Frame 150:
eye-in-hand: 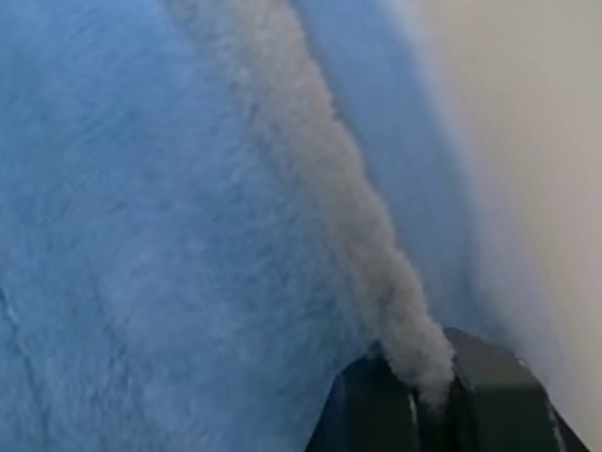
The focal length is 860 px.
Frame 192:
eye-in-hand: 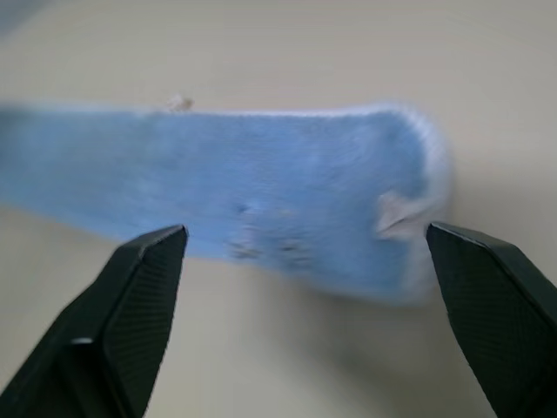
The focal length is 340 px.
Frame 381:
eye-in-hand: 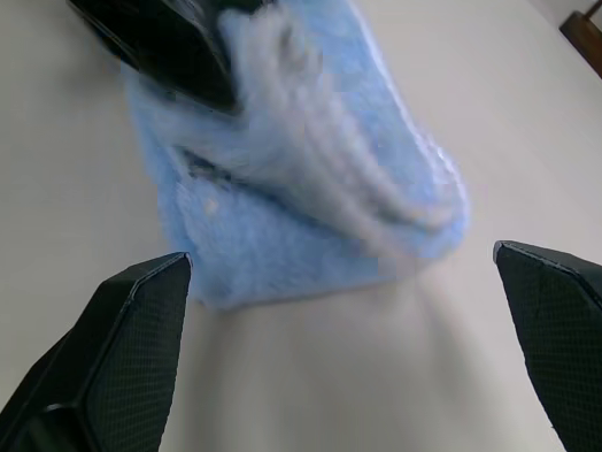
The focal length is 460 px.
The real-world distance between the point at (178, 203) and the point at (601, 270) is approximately 10.5 centimeters.
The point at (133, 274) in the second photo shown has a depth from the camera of 6.7 centimeters.
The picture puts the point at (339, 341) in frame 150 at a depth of 10.1 centimeters.
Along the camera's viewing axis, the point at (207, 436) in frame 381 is 11.9 centimeters out.
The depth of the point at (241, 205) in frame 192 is 19.2 centimeters.
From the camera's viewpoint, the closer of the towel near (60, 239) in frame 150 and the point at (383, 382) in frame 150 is the point at (383, 382) in frame 150.
